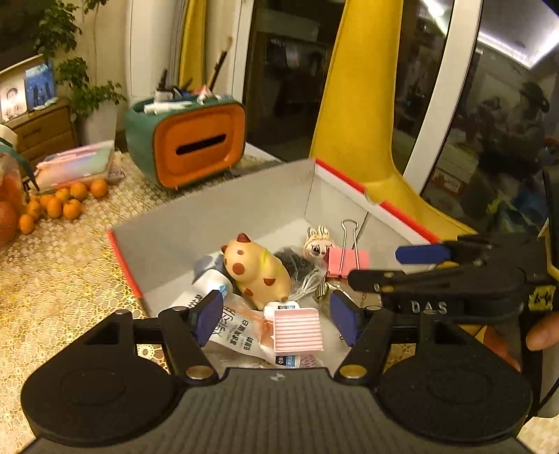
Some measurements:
Input: Compared to the white packet near column 227, row 325, how much farther from the lens is the counter near column 59, row 279? Give it in cm. Digits only.
Output: 5.7
Input: For my depth test, please say which of the yellow chair near column 353, row 140 and the pink ribbed eraser near column 297, row 330 is the farther object.
Output: yellow chair
Input: For this photo, is the red-edged cardboard box near column 217, row 224 or the spot at column 136, row 248 closer to the camera?
Output: spot at column 136, row 248
Input: How much distance lies between the pink ribbed eraser near column 297, row 330 and the spotted pig toy near column 257, row 271, point to point? Give it in cm. Digits only.
Output: 6.4
Input: Answer this for the image: the spot at column 113, row 49 closer to the camera than the spotted pig toy near column 257, row 271? (yes/no)
Output: No
Input: How far does the camera sit from the spot at column 350, row 20? Give it in cm. Digits only.
Output: 34.7
